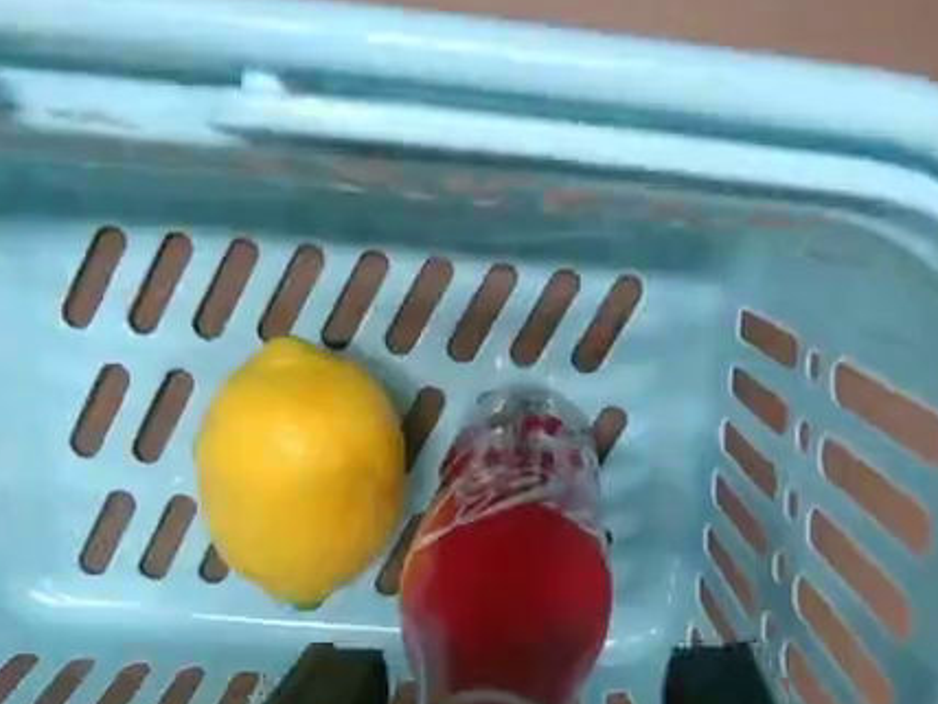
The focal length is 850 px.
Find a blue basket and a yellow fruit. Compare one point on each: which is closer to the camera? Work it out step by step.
Blue basket: at (858, 325), depth ~ 18.9 cm
Yellow fruit: at (299, 446), depth ~ 25.0 cm
Comparison: 18.9 < 25.0
Answer: blue basket
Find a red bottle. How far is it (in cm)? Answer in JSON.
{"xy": [507, 584], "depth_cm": 18.1}
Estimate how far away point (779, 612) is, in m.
0.23
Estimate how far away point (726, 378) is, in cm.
28.6
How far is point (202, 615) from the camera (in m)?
0.32
